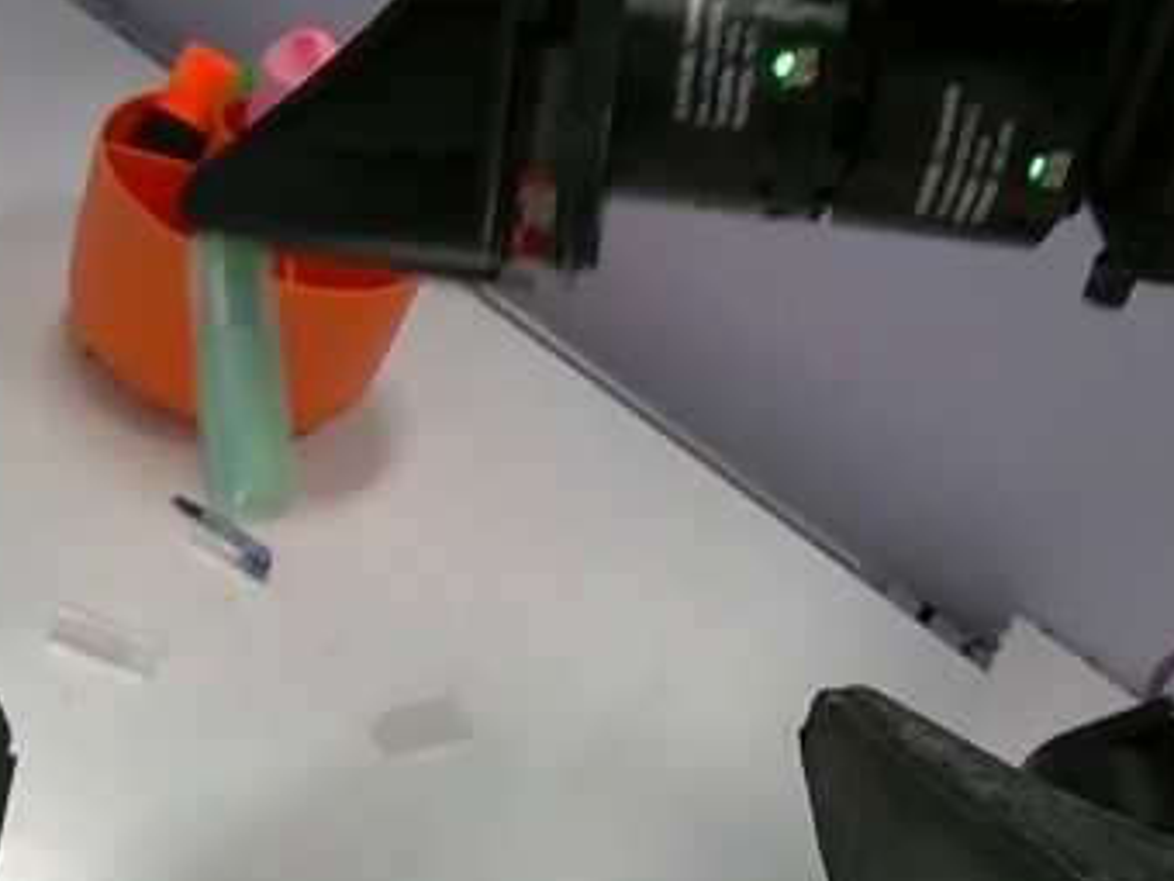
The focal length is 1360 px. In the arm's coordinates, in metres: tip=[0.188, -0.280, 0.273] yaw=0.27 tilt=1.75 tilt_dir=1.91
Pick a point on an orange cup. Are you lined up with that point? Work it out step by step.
Orange cup: pixel (136, 298)
Going straight down, the gripper lands: below the image
Error right in the image ≈ -0.053 m
Error up in the image ≈ 0.386 m
Image right, in the arm's axes = (cos(yaw), sin(yaw)) = (cos(0.27), sin(0.27)) = (0.964, 0.267)
Image up, in the arm's axes = (-sin(yaw), cos(yaw)) = (-0.267, 0.964)
Move = error right · image right + error up · image up = -0.053 · (0.964, 0.267) + 0.386 · (-0.267, 0.964) = (-0.154, 0.358) m
New position = tip + move = (0.188, -0.280) + (-0.154, 0.358) = (0.034, 0.078) m
Distance to move = √((-0.154)² + 0.358²) = 0.390 m
Lined up (within 0.02 m)? 0.390 ≥ 0.02, so no
